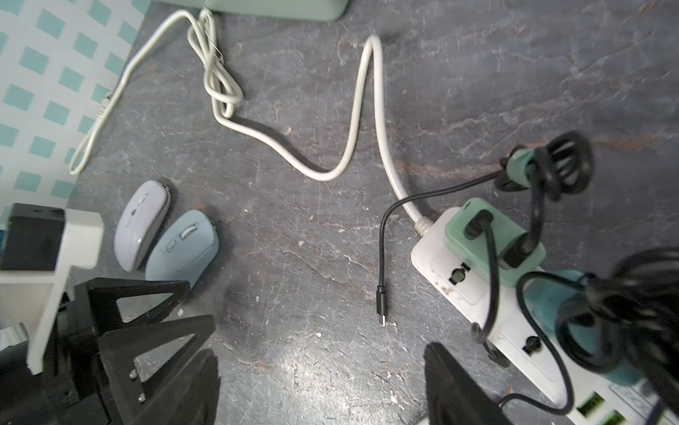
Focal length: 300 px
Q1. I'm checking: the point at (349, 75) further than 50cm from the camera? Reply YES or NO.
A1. NO.

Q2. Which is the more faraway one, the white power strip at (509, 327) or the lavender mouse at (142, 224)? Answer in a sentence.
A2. When the white power strip at (509, 327) and the lavender mouse at (142, 224) are compared by camera distance, the farther is the lavender mouse.

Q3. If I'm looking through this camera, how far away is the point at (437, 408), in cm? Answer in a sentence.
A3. The point at (437, 408) sits 9.0cm from the camera.

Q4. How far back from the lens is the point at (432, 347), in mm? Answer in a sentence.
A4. Measured from the camera, the point at (432, 347) is 95mm away.

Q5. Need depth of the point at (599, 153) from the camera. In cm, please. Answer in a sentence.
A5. The point at (599, 153) appears at a camera distance of 20.7cm.

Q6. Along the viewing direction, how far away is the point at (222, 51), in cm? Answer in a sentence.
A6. From where the picture was taken, the point at (222, 51) is about 37.3cm away.

